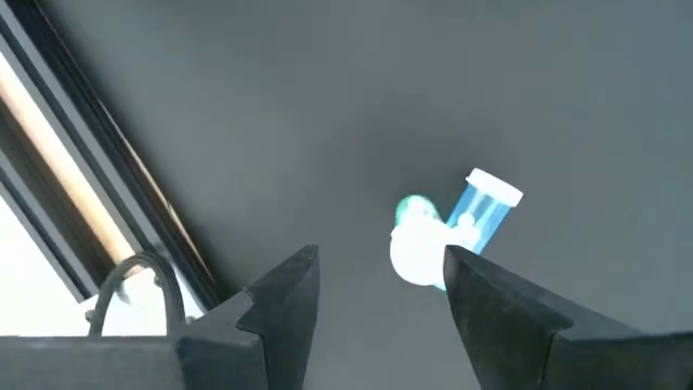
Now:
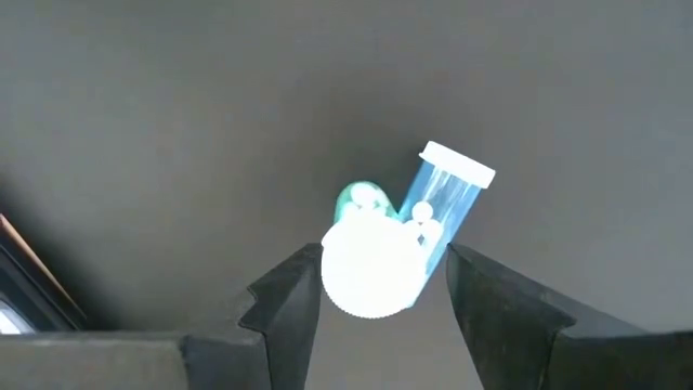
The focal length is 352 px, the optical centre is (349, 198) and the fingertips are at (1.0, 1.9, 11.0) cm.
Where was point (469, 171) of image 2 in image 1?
[503, 193]
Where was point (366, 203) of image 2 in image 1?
[418, 211]
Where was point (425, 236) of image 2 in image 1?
[466, 239]
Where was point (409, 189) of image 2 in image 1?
[457, 202]
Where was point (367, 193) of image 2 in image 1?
[419, 204]
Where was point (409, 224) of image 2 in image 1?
[455, 229]
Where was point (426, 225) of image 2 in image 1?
[467, 231]
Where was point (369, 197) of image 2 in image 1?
[421, 208]
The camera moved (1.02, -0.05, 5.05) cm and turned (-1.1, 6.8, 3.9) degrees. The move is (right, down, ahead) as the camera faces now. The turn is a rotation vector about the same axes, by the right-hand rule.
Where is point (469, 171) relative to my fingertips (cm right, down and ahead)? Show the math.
Match in image 1: (503, 193)
Lens distortion: small
Without the rotation = (503, 193) rotated by (1.1, -6.8, -3.9) degrees = (455, 178)
Parallax in x = 455 - 469 = -14 px
Pixels from centre = 455 - 349 = 106 px
Depth = (focal length * move right - pixels from centre * move ahead) / parallax = (352 * 1.02 - 106 * 5.05) / (-14) = (359.04 - 535.3) / (-14) = -176.26 / (-14) = 12.6 cm
Right of the camera = (x - centre x) * depth / focal length = (469 - 349) * 12.6 / 352 = 4.3 cm
Down from the camera = (y - centre y) * depth / focal length = (171 - 198) * 12.6 / 352 = -1.0 cm
Offset = (right, down, depth) - fingertips = (4.3, -1.0, 12.6) - (1.0, 1.9, 11.0) = (3.3, -2.9, 1.6) cm
Would closing now pinch that exact spot? no
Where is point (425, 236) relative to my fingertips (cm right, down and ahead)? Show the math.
Match in image 1: (466, 239)
Lens distortion: small
Without the rotation = (466, 239) rotated by (1.1, -6.8, -3.9) degrees = (423, 225)
Parallax in y = 225 - 236 = -11 px
Pixels from centre = 225 - 198 = 27 px
Depth = (focal length * move down - pixels from centre * move ahead) / parallax = (352 * (-0.05) - 27 * 5.05) / (-11) = (-17.6 - 136.35) / (-11) = -153.95 / (-11) = 14.0 cm
Right of the camera = (x - centre x) * depth / focal length = (425 - 349) * 14.0 / 352 = 3.0 cm
Down from the camera = (y - centre y) * depth / focal length = (236 - 198) * 14.0 / 352 = 1.5 cm
Offset = (right, down, depth) - fingertips = (3.0, 1.5, 14.0) - (1.0, 1.9, 11.0) = (2.0, -0.4, 3.0) cm
Would closing now pinch that exact spot? no
